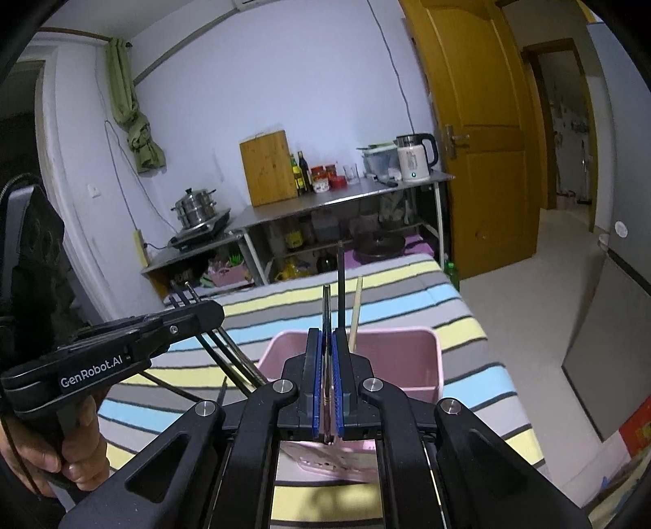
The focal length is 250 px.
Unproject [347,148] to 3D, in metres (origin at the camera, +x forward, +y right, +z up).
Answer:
(1.434, 0.152, 0.781)

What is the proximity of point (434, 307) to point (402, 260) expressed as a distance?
188 millimetres

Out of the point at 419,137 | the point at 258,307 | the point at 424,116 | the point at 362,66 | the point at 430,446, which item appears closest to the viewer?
the point at 430,446

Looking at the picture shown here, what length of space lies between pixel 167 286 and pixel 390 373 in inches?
63.81

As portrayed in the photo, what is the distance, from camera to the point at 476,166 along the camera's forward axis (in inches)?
44.87

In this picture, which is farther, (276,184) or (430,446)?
(276,184)

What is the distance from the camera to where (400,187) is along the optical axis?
42.89 inches

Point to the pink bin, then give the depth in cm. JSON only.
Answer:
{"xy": [407, 358], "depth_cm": 20.5}

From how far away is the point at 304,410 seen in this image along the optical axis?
7.1cm

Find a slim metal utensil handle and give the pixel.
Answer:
[326, 309]

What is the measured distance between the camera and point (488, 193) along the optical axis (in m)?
1.218

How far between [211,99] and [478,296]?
212.2cm

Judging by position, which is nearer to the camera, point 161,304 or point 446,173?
point 446,173

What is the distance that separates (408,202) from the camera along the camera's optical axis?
144.1 centimetres

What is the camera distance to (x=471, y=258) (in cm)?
141.9

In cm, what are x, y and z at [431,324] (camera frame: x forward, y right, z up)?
(36.7, 17.2, -8.2)

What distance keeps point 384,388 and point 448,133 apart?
4.602 ft

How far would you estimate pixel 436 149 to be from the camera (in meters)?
1.026

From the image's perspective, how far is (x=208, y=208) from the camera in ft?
4.342
